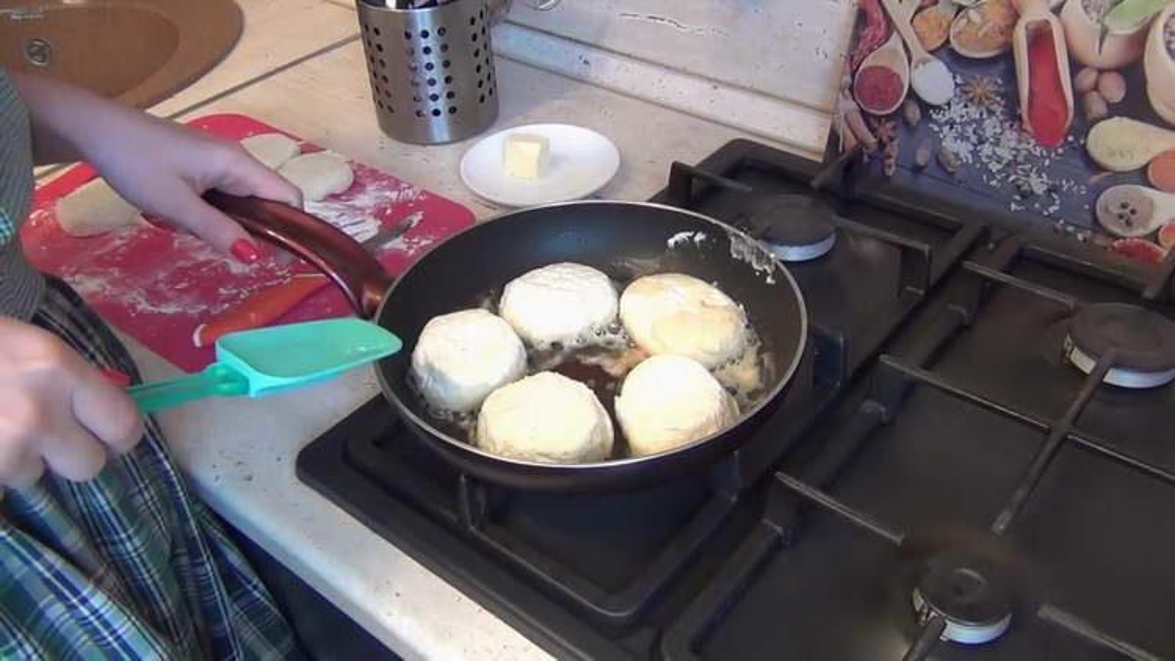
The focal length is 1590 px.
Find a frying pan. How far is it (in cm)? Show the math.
Pixel: (531, 249)
Edges: (212, 202), (804, 339)
Size in the image = sqrt((804 - 212)**2 + (339 - 202)**2) = 608 px
Real size ~ 39.2 cm
Depth = focal length * real size / size in the image = 1590 * 39.2 / 608 = 102.5 cm
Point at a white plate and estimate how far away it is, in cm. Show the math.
Pixel: (561, 174)
Edges: (461, 176), (619, 158)
Size in the image = sqrt((619 - 461)**2 + (176 - 158)**2) = 159 px
Real size ~ 12.1 cm
Depth = focal length * real size / size in the image = 1590 * 12.1 / 159 = 121.0 cm
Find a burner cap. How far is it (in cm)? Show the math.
Pixel: (965, 597)
Edges: (926, 569), (1006, 628)
Size in the image = sqrt((1006 - 926)**2 + (628 - 569)**2) = 99 px
Real size ~ 5.1 cm
Depth = focal length * real size / size in the image = 1590 * 5.1 / 99 = 81.9 cm
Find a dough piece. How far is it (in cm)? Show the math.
Pixel: (545, 422)
Edges: (478, 415), (611, 426)
Size in the image = sqrt((611 - 478)**2 + (426 - 415)**2) = 133 px
Real size ~ 7.5 cm
Depth = focal length * real size / size in the image = 1590 * 7.5 / 133 = 89.7 cm
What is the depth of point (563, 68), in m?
1.369
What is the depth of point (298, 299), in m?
1.062
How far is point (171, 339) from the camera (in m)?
1.038
